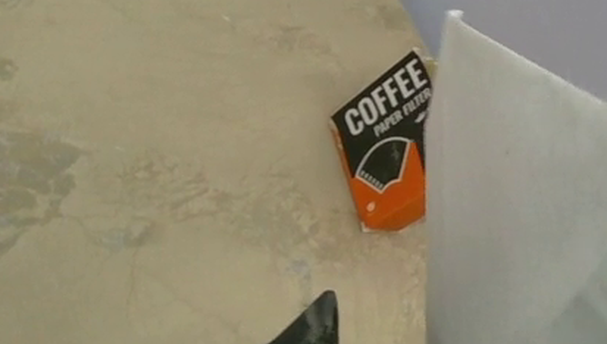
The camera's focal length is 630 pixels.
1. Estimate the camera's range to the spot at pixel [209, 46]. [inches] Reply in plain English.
Approximately 26.3 inches.
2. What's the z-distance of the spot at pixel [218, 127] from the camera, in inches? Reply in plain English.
It's 24.6 inches away.
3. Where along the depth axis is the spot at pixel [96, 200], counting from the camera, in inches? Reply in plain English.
Looks like 20.9 inches.
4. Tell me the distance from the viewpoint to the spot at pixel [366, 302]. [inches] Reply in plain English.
The camera is 24.1 inches from the spot at pixel [366, 302].
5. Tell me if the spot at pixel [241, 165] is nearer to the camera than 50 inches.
yes
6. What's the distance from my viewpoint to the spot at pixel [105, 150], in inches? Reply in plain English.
Depth: 21.9 inches.
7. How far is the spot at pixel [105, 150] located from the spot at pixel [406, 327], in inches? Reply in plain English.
Close to 12.5 inches.
